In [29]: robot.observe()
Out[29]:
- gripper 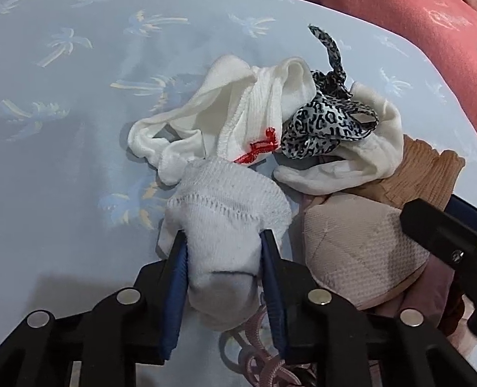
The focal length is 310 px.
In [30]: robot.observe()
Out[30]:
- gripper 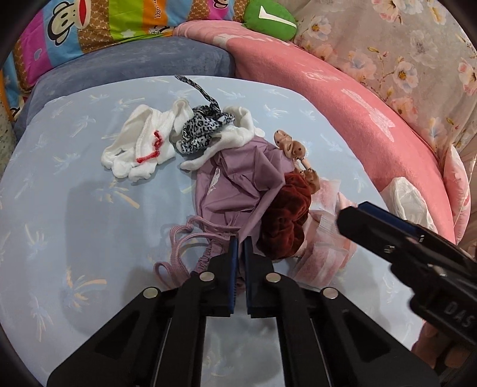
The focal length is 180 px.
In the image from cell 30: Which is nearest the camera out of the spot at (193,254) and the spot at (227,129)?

The spot at (193,254).

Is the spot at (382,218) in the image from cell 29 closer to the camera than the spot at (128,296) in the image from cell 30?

No.

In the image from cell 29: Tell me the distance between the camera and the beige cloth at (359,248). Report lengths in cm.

About 13.7 cm.

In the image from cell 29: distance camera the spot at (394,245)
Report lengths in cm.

About 13.6 cm.

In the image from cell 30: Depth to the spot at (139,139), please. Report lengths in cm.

About 14.6 cm.

